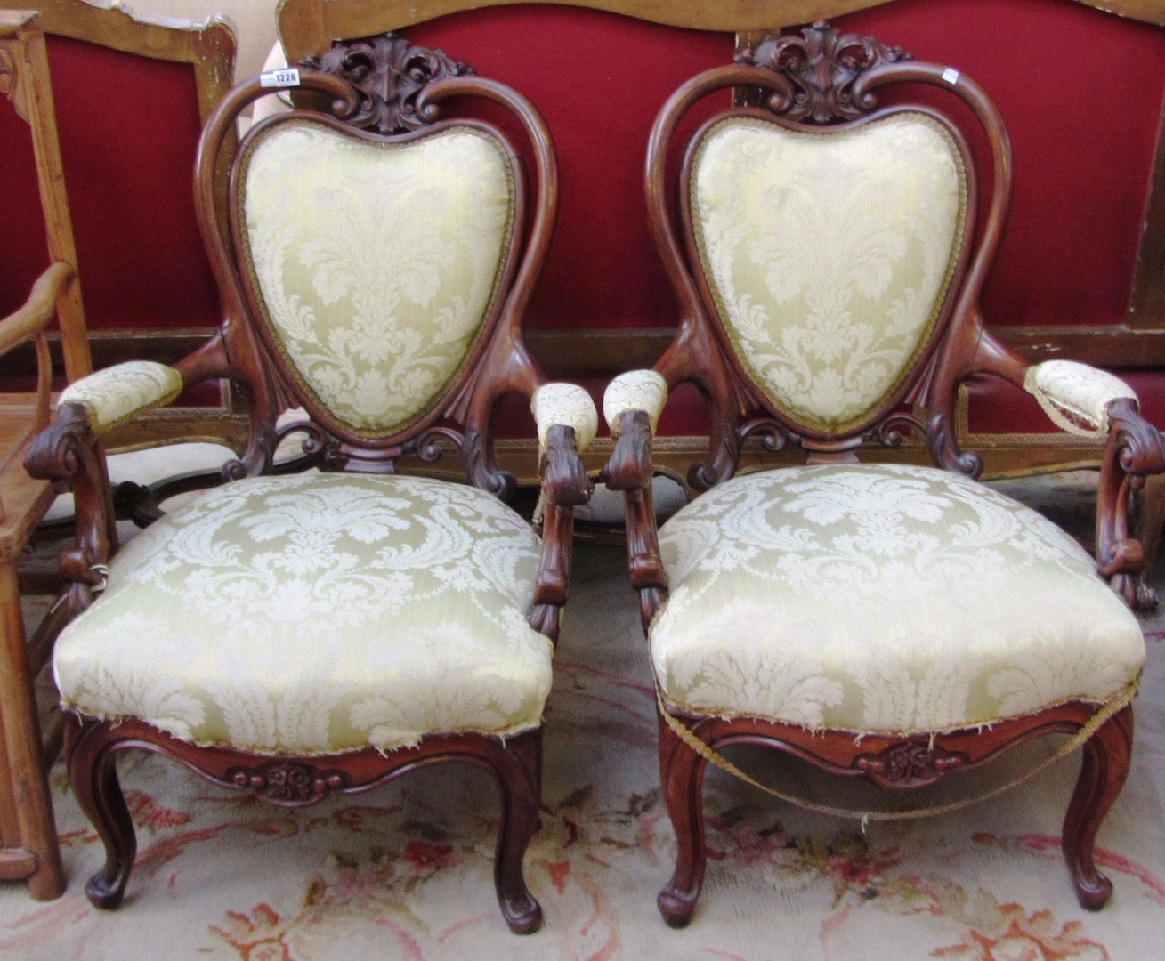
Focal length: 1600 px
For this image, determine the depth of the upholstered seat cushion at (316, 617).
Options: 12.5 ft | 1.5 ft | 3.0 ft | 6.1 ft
6.1 ft
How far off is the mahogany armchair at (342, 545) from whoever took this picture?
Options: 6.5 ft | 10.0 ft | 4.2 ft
6.5 ft
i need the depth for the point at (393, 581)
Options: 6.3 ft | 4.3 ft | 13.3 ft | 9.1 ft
6.3 ft
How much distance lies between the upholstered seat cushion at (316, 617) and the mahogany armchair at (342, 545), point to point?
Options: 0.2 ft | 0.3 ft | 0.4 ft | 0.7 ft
0.4 ft
